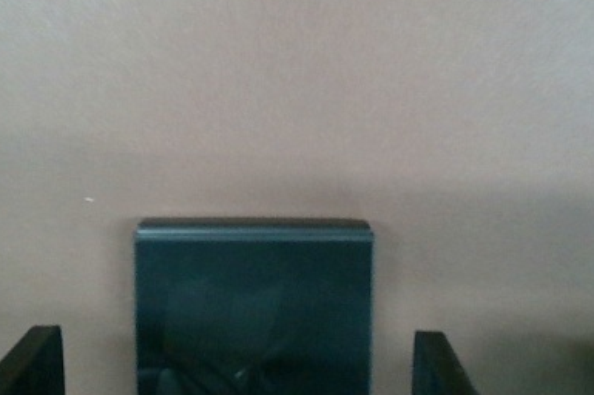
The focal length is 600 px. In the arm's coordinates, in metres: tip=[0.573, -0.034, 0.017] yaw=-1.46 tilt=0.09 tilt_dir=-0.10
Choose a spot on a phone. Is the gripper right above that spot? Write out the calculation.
Phone: pixel (252, 354)
Where the gripper would land: (246, 318)
Error right in the image ≈ 0.002 m
Error up in the image ≈ -0.011 m
Image right, in the arm's axes = (cos(yaw), sin(yaw)) = (cos(-1.46), sin(-1.46)) = (0.111, -0.994)
Image up, in the arm's axes = (-sin(yaw), cos(yaw)) = (0.994, 0.111)
Move = error right · image right + error up · image up = 0.002 · (0.111, -0.994) + (-0.011) · (0.994, 0.111) = (-0.011, -0.003) m
Target = tip + move = (0.573, -0.034) + (-0.011, -0.003) = (0.562, -0.037) m
Length of the move = √((-0.011)² + (-0.003)²) = 0.011 m
Lined up (within 0.02 m)? 0.011 < 0.02, so yes
